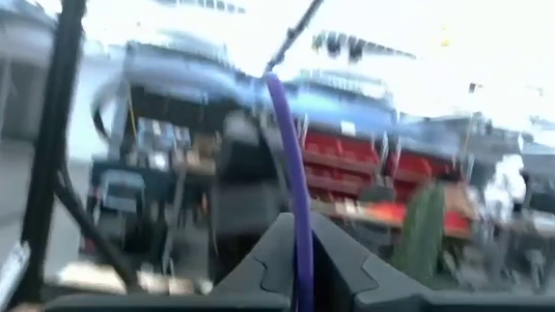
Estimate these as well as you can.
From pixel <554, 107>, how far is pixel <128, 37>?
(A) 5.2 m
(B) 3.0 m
(A) 5.2 m
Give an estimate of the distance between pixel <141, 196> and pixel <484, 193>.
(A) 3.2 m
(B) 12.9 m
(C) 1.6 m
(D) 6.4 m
(A) 3.2 m
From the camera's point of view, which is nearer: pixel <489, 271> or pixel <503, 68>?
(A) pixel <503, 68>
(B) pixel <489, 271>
(B) pixel <489, 271>
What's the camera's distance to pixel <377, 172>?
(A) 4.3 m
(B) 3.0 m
(A) 4.3 m
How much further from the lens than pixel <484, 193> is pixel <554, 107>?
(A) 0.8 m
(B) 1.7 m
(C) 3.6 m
(A) 0.8 m
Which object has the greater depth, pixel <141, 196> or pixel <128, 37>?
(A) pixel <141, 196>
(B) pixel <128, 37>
(B) pixel <128, 37>
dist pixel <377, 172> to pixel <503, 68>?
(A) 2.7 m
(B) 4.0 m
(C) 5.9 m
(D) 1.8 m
(D) 1.8 m
